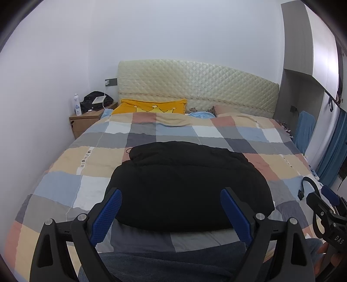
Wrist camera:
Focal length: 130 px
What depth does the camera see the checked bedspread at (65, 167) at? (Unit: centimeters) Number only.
50.2
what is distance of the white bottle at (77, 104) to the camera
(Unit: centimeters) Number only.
98.4
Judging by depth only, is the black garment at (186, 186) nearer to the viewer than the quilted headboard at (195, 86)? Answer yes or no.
Yes.
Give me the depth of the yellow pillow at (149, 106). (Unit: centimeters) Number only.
108.1
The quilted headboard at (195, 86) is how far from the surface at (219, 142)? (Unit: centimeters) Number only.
65.4
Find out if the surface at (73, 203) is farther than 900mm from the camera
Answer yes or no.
No.
